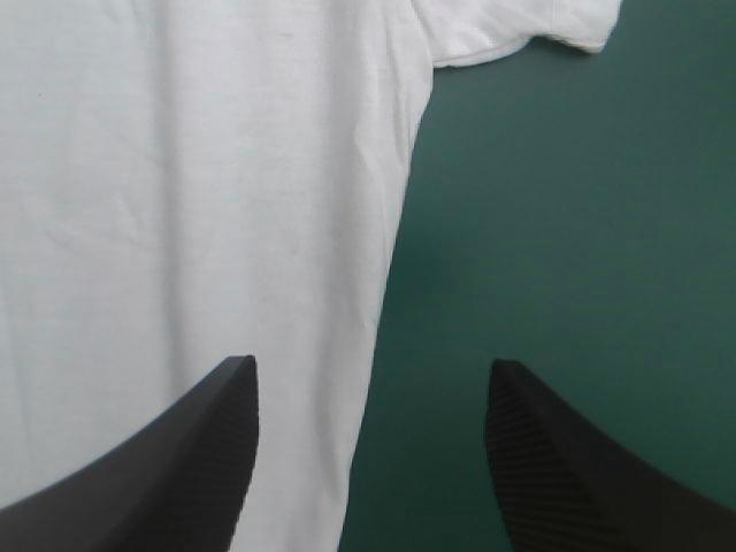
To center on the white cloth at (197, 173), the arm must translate left.
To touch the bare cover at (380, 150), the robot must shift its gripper zero centimetres right, three centimetres up and eleven centimetres forward.
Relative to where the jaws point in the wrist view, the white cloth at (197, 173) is three centimetres up.
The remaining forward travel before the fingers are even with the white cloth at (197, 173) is ten centimetres.
